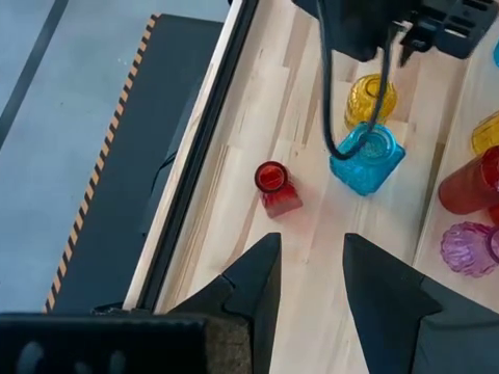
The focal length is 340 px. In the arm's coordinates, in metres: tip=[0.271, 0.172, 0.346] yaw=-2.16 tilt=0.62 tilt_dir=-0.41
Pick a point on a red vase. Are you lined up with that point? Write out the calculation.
Red vase: at (274, 187)
Where the gripper would land, going straight down: (328, 272)
Gap right in the picture ≈ -0.055 m
Gap up in the picture ≈ 0.090 m
Picture right, in the arm's axes = (cos(yaw), sin(yaw)) = (cos(-2.16), sin(-2.16)) = (-0.556, -0.831)
Picture up, in the arm's axes = (-sin(yaw), cos(yaw)) = (0.831, -0.556)
Move = gap right * picture right + gap up * picture up = -0.055 * (-0.556, -0.831) + 0.090 * (0.831, -0.556) = (0.105, -0.004) m
Goal = tip + move = (0.271, 0.172) + (0.105, -0.004) = (0.376, 0.168) m
Length of the move = sqrt(0.105^2 + (-0.004)^2) = 0.105 m
Lined up (within 0.02 m)? 0.105 >= 0.02, so no
